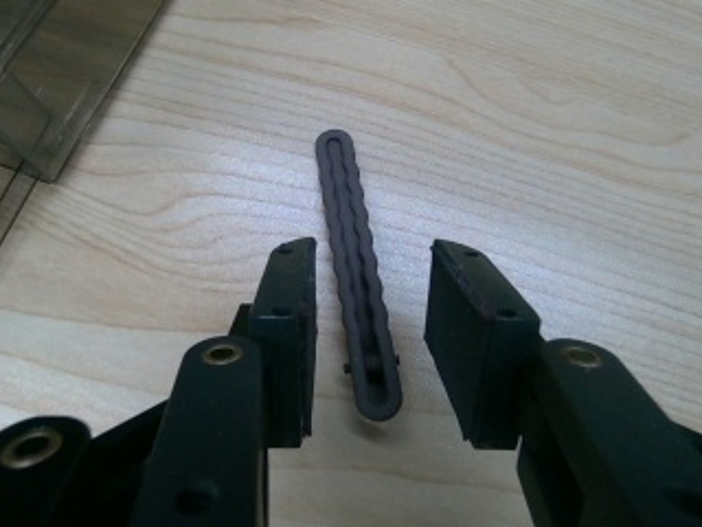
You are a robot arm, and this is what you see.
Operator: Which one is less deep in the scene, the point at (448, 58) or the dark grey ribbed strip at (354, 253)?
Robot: the dark grey ribbed strip at (354, 253)
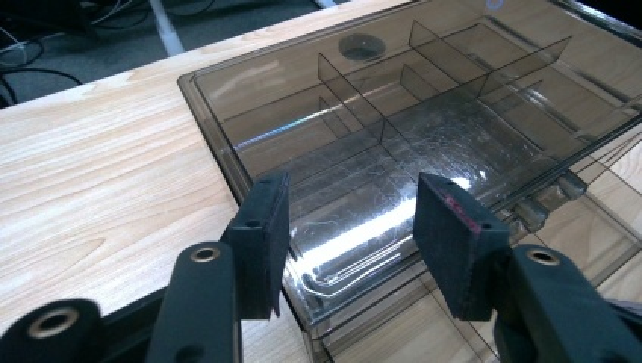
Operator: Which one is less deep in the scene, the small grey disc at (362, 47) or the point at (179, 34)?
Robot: the small grey disc at (362, 47)
